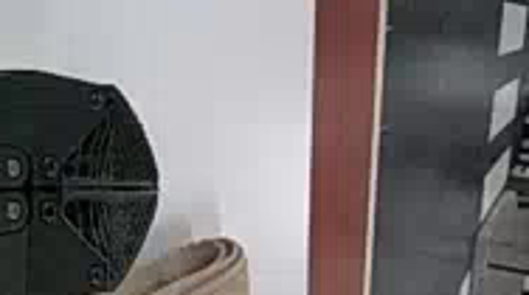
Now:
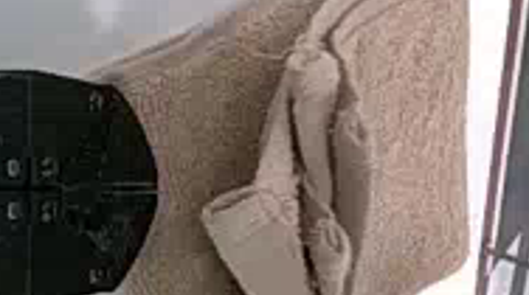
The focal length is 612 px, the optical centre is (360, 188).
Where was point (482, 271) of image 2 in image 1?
out of view
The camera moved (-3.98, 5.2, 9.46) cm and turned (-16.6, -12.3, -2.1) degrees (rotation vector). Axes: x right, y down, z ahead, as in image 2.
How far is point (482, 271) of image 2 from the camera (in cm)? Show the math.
Same point in image 1: out of view, so can't triangulate
Estimated depth ≈ 371.0 cm
